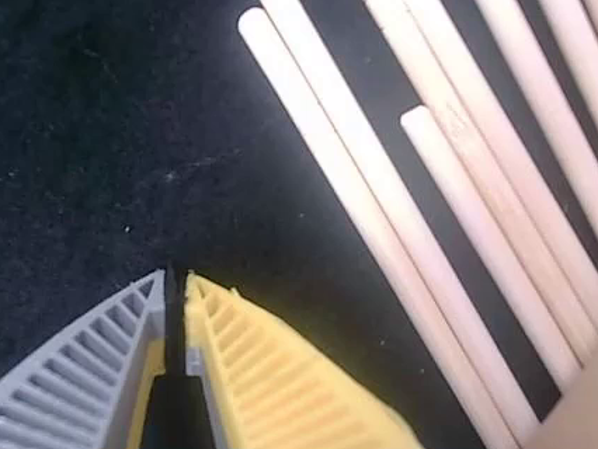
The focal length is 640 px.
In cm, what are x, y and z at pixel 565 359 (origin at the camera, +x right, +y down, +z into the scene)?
(5.1, 2.6, 13.2)

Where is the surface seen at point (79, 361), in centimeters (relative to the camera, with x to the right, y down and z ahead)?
(-3.5, 2.2, 10.0)

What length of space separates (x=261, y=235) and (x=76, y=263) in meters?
0.04

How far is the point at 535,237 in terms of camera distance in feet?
0.42

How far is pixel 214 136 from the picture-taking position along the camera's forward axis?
122 mm

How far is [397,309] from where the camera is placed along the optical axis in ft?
0.42

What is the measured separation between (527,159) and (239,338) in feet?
0.21

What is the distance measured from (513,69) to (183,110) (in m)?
0.06

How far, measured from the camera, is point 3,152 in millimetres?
119

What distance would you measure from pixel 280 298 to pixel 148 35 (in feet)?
0.19

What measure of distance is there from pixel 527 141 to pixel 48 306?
9.8cm

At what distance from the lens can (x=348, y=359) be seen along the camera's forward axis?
0.13 metres

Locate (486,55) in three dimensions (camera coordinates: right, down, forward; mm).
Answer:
(35, -32, 123)

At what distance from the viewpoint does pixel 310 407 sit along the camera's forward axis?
0.309 feet

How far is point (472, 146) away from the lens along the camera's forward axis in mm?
124

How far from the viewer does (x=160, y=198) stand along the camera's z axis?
123 millimetres

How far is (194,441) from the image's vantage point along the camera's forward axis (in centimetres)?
12.7
